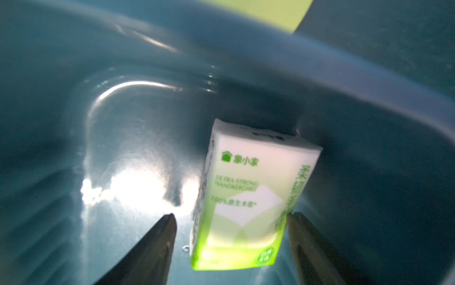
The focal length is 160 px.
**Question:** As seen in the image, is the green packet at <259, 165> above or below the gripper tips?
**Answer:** above

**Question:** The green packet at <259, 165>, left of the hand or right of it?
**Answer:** right

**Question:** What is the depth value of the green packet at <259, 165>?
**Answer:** 7 cm

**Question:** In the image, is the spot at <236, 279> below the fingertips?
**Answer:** yes

